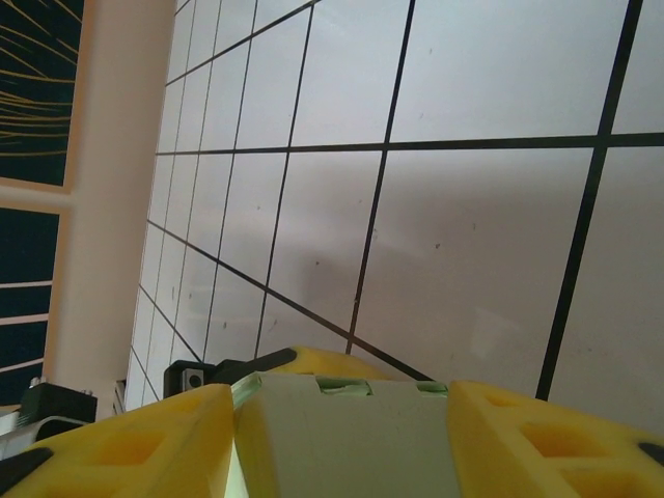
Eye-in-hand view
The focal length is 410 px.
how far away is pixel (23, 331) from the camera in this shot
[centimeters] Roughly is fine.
61 cm
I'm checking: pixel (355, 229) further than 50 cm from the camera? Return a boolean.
False
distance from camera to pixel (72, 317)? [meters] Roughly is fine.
0.64 m
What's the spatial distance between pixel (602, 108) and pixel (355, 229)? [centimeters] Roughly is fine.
12 cm
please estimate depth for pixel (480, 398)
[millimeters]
79 mm
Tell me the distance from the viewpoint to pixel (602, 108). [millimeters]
127 mm
